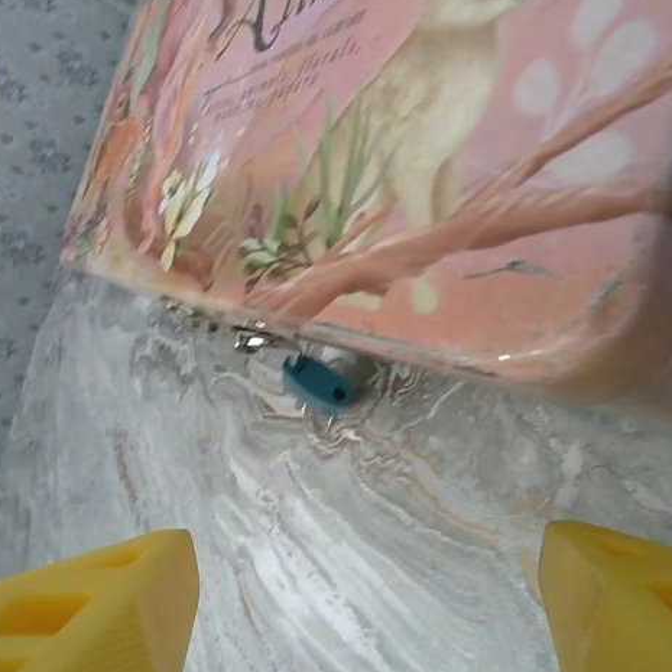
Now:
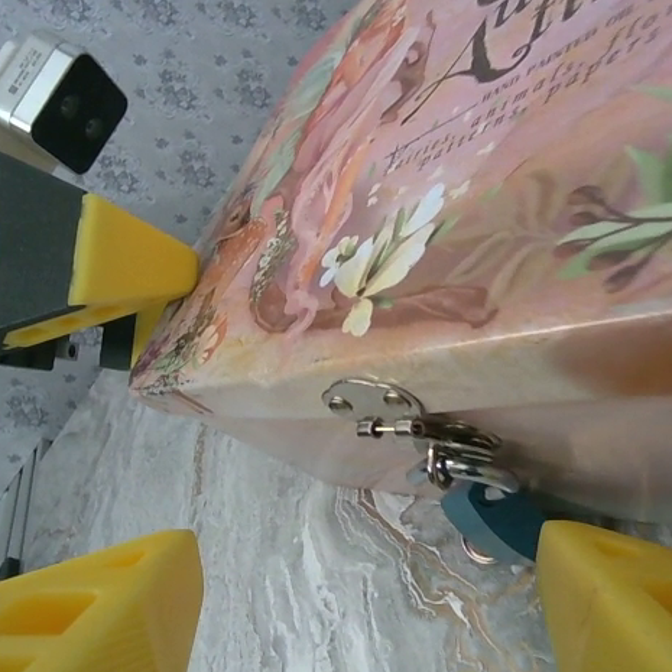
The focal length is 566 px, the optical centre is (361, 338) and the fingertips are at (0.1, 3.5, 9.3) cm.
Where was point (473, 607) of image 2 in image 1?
[361, 427]
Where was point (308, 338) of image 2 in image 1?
[145, 260]
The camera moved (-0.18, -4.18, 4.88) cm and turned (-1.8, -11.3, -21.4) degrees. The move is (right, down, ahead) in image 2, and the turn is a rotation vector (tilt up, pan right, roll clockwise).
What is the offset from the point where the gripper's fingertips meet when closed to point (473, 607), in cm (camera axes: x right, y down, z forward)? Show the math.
In image 1: (361, 427)
Lens distortion: small
Without the rotation = (361, 427) rotated by (1.8, 11.3, 21.4) degrees = (441, 425)
Disparity in y = 425 - 607 = -182 px
Pixels from centre = 425 - 338 = 87 px
Depth = (focal length * move down - pixels from centre * move ahead) / disparity = (566 * (-4.18) - 87 * 4.88) / (-182) = (-2365.88 - 424.56) / (-182) = -2790.44 / (-182) = 15.3 cm
Right of the camera = (x - centre x) * depth / focal length = (473 - 361) * 15.3 / 566 = 3.0 cm
Down from the camera = (y - centre y) * depth / focal length = (607 - 338) * 15.3 / 566 = 7.3 cm
Offset = (right, down, depth) - fingertips = (3.0, 7.3, 15.3) - (0.1, 3.5, 9.3) = (2.9, 3.8, 6.0) cm
Is that point where the fingertips would close? no
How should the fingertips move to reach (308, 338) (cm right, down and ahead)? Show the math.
In image 1: (145, 260)
Lens distortion: small
Without the rotation = (145, 260) rotated by (1.8, 11.3, 21.4) degrees = (306, 196)
Disparity in y = 196 - 338 = -142 px
Pixels from centre = 196 - 338 = -142 px
Depth = (focal length * move down - pixels from centre * move ahead) / disparity = (566 * (-4.18) - (-142) * 4.88) / (-142) = (-2365.88 - (-692.96)) / (-142) = -1672.92 / (-142) = 11.8 cm
Right of the camera = (x - centre x) * depth / focal length = (308 - 361) * 11.8 / 566 = -1.1 cm
Down from the camera = (y - centre y) * depth / focal length = (338 - 338) * 11.8 / 566 = 0.0 cm
Offset = (right, down, depth) - fingertips = (-1.1, 0.0, 11.8) - (0.1, 3.5, 9.3) = (-1.2, -3.5, 2.5) cm
Is that point where the fingertips would close? no
